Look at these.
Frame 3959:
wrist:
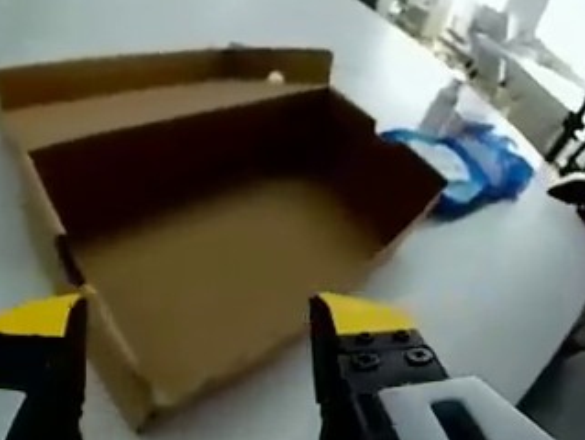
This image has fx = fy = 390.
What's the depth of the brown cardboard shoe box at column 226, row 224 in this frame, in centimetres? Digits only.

31.3

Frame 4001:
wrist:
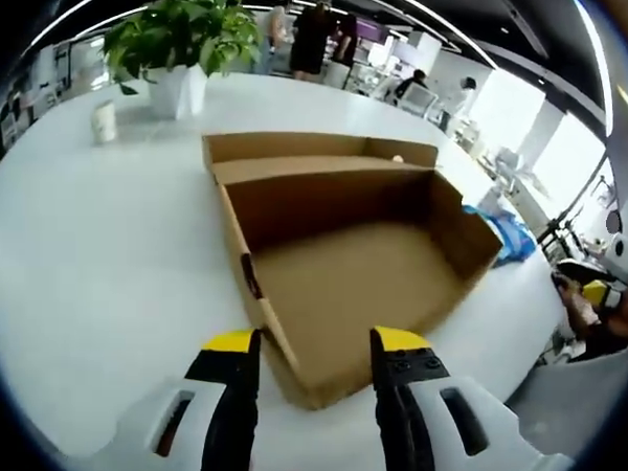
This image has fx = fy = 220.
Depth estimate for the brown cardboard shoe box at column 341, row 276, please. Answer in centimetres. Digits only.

22.5

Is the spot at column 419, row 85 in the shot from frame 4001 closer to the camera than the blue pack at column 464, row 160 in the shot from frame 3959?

no

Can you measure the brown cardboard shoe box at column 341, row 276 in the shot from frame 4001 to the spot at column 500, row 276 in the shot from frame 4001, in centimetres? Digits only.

35.1

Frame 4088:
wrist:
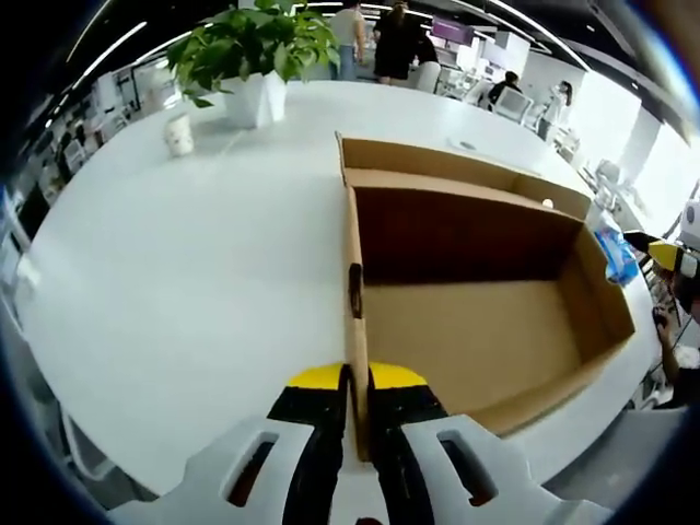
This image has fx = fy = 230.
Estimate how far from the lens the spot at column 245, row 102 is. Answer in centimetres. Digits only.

34.6

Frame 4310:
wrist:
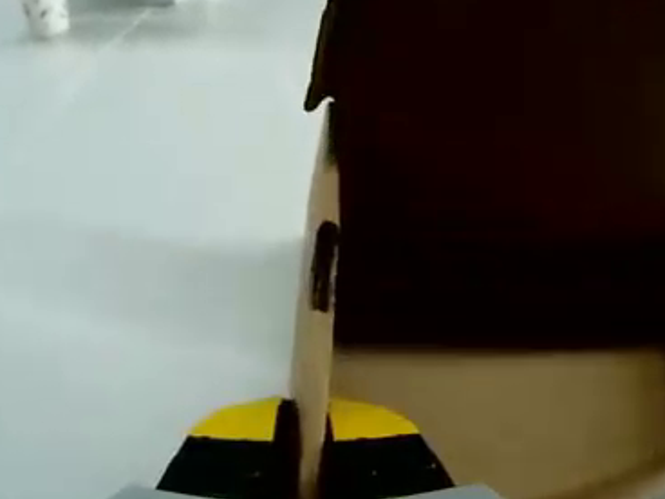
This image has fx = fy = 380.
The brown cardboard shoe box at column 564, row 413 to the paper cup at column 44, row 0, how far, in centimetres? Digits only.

60.9

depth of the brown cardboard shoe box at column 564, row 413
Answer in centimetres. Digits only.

16.4

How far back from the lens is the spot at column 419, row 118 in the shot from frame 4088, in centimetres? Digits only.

50.5

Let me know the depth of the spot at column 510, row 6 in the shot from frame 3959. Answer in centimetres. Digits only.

388.2

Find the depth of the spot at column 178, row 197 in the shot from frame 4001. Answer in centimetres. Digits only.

24.1

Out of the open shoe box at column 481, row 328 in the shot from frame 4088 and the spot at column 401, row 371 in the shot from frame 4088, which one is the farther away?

open shoe box at column 481, row 328 in the shot from frame 4088

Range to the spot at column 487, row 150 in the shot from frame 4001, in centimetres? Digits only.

330.2

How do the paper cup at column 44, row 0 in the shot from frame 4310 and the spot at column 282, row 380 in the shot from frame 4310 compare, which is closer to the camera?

spot at column 282, row 380 in the shot from frame 4310

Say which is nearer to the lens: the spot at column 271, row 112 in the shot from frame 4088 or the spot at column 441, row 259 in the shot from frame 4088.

spot at column 441, row 259 in the shot from frame 4088

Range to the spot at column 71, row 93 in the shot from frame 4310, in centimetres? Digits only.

26.3

